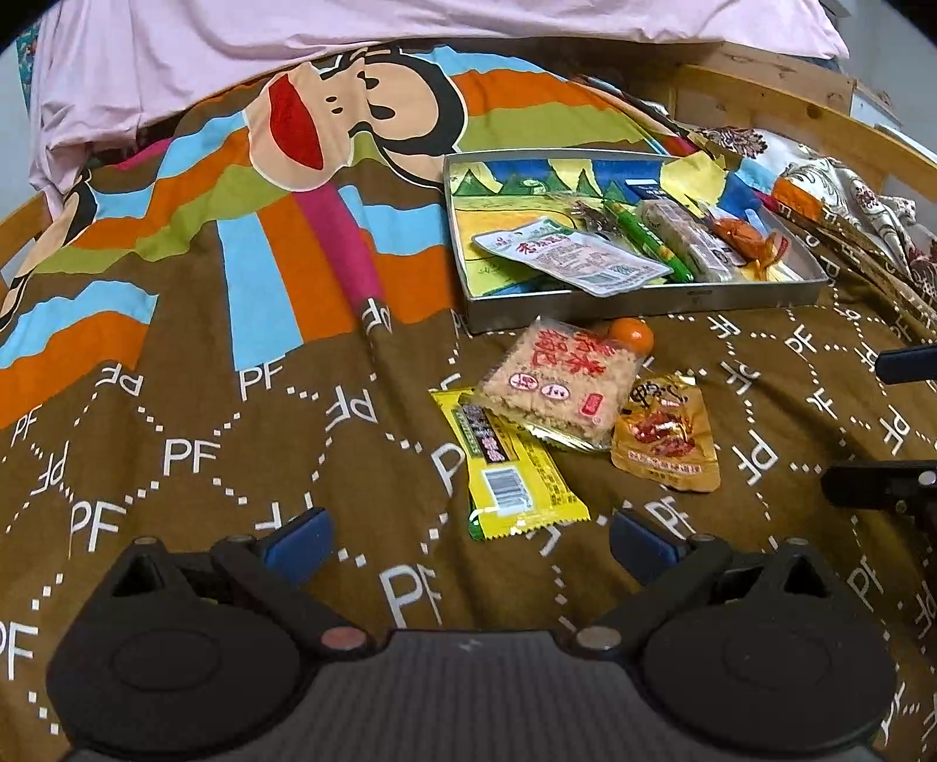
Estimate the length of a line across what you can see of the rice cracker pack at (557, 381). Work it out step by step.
Real size ≈ 7.2 cm
Opposite edges: (501, 361), (620, 405)
Apparent size = √((620 − 501)² + (405 − 361)²) = 127 px
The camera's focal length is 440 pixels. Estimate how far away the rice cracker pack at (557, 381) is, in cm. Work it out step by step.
Distance = focal length × real size ÷ apparent size = 440 × 7.2 ÷ 127 = 24.9 cm
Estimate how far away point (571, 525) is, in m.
0.189
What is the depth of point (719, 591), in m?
0.077
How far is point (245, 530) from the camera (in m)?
0.169
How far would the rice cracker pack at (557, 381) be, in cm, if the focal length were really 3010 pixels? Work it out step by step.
Distance = focal length × real size ÷ apparent size = 3010 × 7.2 ÷ 127 = 170.6 cm
